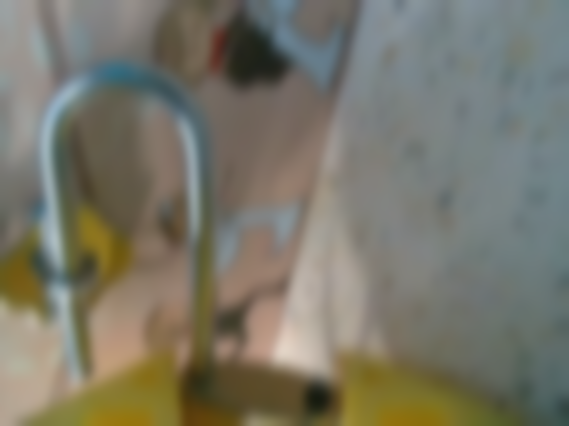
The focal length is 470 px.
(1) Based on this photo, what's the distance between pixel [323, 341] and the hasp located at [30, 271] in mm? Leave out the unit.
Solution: 65
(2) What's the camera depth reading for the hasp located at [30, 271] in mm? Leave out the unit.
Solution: 75
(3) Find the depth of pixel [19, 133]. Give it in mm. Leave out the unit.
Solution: 71
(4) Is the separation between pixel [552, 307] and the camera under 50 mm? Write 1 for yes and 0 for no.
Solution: 0
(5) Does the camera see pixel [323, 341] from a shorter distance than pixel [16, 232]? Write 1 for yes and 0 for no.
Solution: 0
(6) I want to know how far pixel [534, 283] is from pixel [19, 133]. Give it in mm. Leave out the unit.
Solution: 83
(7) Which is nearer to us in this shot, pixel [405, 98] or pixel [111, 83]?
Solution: pixel [111, 83]
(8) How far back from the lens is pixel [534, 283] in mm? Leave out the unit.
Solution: 71
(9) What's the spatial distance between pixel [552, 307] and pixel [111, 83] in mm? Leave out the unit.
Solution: 71
